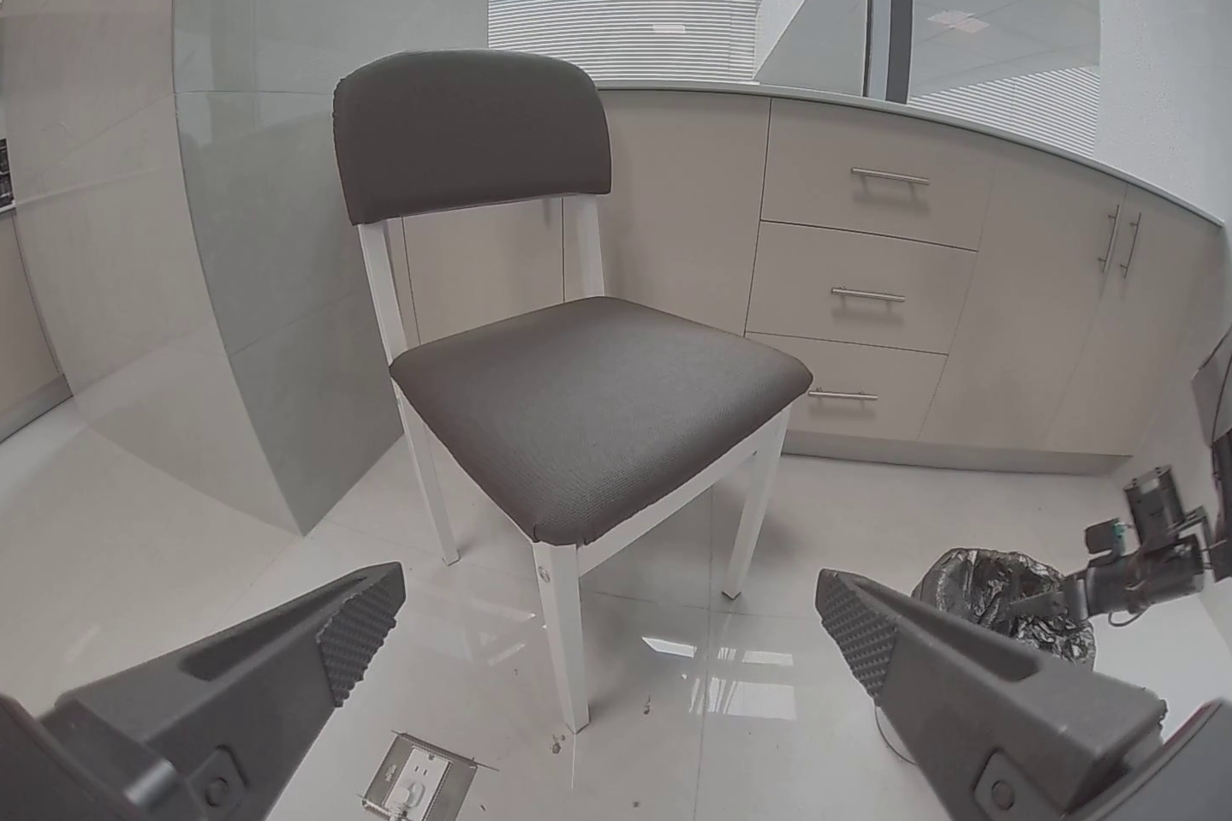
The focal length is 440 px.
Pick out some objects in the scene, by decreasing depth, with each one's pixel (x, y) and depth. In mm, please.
1. beige drawer cabinet: [857, 390], 878 mm
2. beige drawer cabinet: [680, 216], 803 mm
3. beige drawer cabinet: [814, 282], 799 mm
4. beige drawer cabinet: [869, 170], 683 mm
5. brown chair: [589, 421], 379 mm

